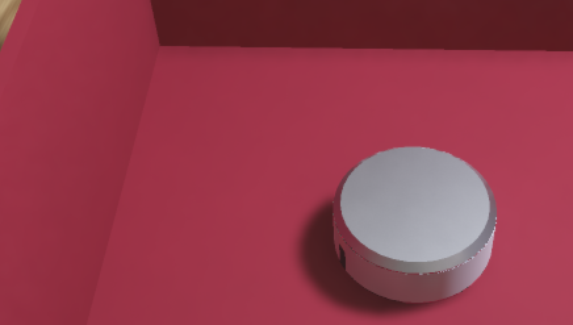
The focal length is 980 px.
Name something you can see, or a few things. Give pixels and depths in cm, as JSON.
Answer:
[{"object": "can", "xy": [414, 224], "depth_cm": 50.4}]

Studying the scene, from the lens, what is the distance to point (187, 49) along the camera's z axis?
657mm

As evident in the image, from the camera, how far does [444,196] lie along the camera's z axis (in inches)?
20.27

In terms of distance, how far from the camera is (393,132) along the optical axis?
59.5cm

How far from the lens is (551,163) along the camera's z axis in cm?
57.1

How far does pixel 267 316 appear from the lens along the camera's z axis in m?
0.514

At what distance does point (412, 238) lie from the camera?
19.62 inches

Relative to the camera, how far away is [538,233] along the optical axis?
0.539m

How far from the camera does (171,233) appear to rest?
0.554 meters
